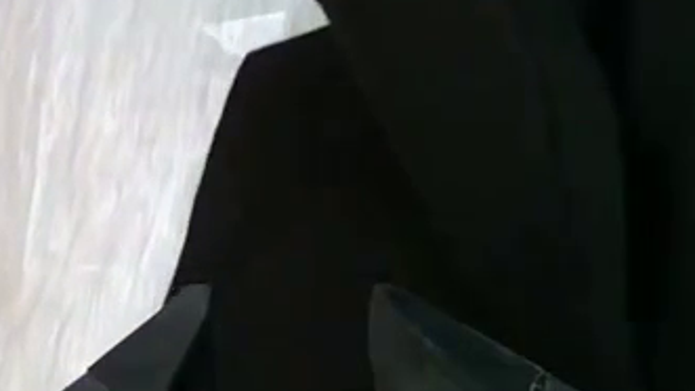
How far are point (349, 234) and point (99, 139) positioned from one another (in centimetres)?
9.6

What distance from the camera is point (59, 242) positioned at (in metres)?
0.215

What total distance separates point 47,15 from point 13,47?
0.060ft

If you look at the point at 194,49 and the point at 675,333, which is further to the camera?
the point at 194,49

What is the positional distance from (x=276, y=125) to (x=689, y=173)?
9.9 centimetres

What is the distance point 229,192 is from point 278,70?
0.123 feet

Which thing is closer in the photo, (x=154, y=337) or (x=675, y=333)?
(x=154, y=337)

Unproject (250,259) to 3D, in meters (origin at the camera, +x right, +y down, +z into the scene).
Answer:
(-0.027, 0.018, 0.185)

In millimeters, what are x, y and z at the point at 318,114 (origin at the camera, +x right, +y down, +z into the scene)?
(-9, -22, 188)

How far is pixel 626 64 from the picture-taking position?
0.152 m

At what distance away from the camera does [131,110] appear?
21.6 centimetres

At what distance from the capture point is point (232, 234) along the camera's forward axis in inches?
7.46

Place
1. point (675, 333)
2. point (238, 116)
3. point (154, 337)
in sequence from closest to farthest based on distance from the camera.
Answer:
point (154, 337), point (675, 333), point (238, 116)

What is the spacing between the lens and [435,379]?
3.15 inches

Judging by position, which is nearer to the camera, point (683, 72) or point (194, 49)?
point (683, 72)

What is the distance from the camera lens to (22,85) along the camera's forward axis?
0.233 meters

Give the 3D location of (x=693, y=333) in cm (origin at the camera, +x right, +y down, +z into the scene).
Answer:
(6.3, 2.6, 13.8)

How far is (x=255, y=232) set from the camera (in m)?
0.187

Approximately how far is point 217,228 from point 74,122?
7.3cm

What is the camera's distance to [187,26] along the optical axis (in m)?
0.216

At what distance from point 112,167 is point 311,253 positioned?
0.079 m

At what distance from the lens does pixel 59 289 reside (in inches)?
8.33

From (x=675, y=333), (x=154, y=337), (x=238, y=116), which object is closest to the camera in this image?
(x=154, y=337)
